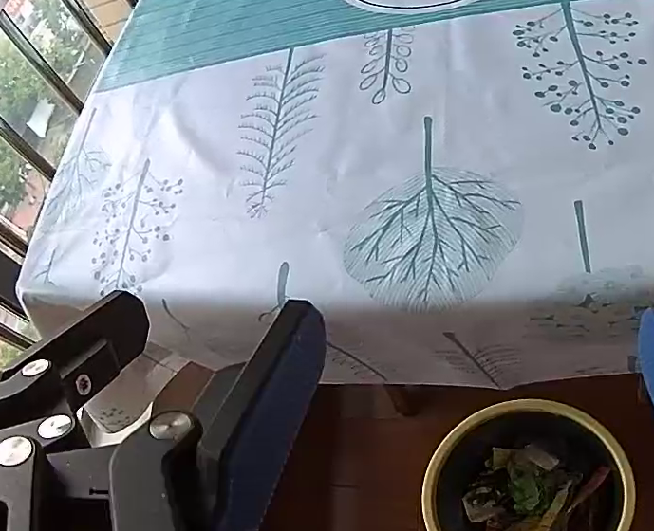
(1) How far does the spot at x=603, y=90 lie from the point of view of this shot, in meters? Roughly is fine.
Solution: 0.31m
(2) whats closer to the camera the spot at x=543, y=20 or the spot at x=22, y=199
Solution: The spot at x=543, y=20
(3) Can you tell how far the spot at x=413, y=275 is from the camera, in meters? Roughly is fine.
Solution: 0.31m
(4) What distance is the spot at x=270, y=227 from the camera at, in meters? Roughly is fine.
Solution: 0.36m
